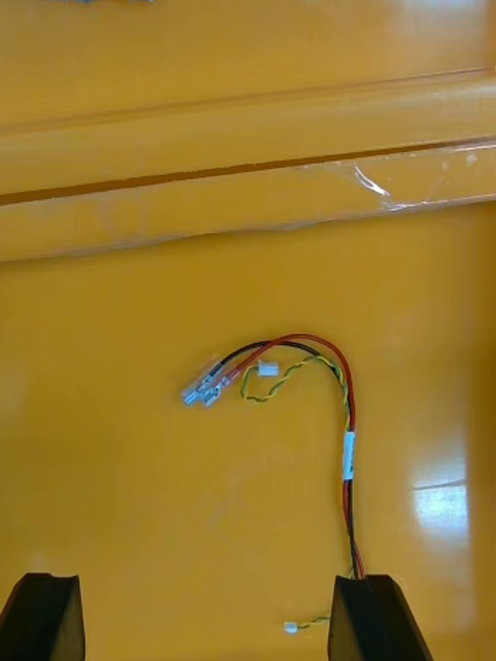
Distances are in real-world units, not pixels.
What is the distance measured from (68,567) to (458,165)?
0.798 feet

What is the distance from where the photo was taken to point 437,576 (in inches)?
11.22

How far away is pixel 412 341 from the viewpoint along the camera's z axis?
241 millimetres

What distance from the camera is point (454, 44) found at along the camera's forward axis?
20.3 centimetres

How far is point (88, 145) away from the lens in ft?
0.47

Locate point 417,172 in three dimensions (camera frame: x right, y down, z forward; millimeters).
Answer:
(45, -43, 153)

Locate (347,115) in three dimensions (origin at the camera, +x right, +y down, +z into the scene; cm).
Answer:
(2.6, -5.6, 14.8)

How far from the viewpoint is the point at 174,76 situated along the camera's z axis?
19.9cm

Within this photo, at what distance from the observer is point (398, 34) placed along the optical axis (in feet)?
0.66

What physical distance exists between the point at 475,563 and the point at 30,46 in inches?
11.86

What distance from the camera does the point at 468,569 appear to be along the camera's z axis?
0.28m

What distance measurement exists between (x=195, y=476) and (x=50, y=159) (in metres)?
0.16

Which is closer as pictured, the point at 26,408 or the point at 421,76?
the point at 421,76

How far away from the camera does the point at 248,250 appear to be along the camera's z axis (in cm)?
22.2

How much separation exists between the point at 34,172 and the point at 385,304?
0.15 m

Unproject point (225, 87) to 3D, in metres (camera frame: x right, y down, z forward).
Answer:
(-0.008, -0.088, 0.201)

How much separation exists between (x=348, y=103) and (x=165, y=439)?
16.0 centimetres

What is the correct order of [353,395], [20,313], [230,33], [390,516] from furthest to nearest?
[390,516] > [353,395] > [20,313] > [230,33]

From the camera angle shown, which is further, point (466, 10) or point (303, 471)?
point (303, 471)

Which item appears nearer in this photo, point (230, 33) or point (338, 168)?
point (338, 168)

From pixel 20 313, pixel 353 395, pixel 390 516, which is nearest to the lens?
pixel 20 313

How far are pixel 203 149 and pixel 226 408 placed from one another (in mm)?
127

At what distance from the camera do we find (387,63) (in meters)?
0.20
